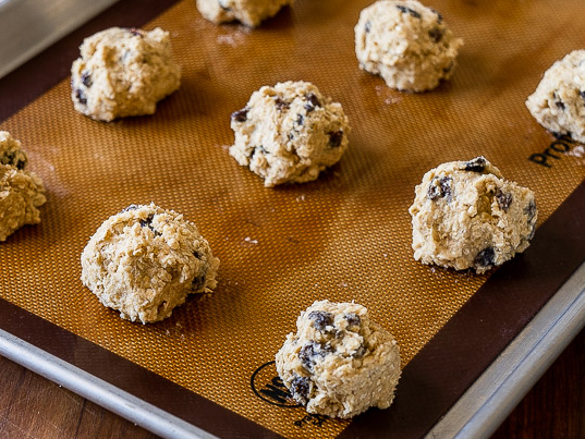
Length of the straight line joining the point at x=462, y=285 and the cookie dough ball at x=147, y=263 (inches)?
Measured point to point, the point at x=462, y=285 and the cookie dough ball at x=147, y=263 are 4.4 inches apart.
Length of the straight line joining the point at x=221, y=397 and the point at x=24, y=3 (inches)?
Measured point to point, the point at x=221, y=397 and the point at x=24, y=3 are 8.5 inches apart.
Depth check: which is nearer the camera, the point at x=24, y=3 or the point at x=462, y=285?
Of the point at x=24, y=3 and the point at x=462, y=285, the lower depth value goes to the point at x=462, y=285.
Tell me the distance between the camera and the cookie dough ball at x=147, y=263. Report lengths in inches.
The scene depth at the cookie dough ball at x=147, y=263 is 22.2 inches.
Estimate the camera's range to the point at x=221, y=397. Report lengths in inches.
The range from the camera to the point at x=221, y=397 is 21.2 inches.
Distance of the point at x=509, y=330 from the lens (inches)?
Relative to the camera, the point at x=509, y=330 sits at a depth of 22.2 inches.
